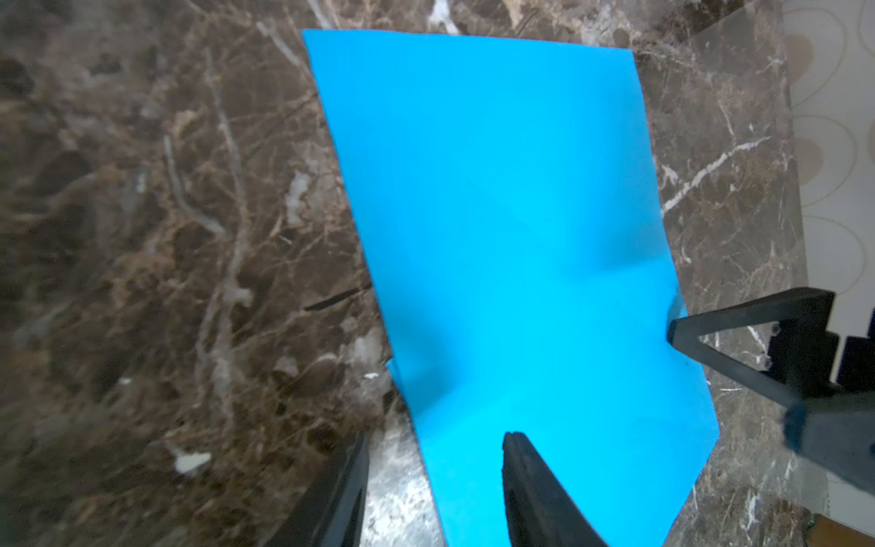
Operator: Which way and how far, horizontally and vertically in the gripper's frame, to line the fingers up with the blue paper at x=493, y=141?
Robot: Go 2.5 centimeters to the right and 7.6 centimeters up.
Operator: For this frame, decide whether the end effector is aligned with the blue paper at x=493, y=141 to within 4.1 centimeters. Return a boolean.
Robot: false
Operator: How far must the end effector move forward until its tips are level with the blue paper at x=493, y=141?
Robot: Close to 7.7 centimeters.
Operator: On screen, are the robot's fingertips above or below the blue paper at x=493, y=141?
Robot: In the 2D image, the robot's fingertips are below the blue paper at x=493, y=141.
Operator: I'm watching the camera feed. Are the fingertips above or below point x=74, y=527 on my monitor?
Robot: In the 2D image, the fingertips are above point x=74, y=527.
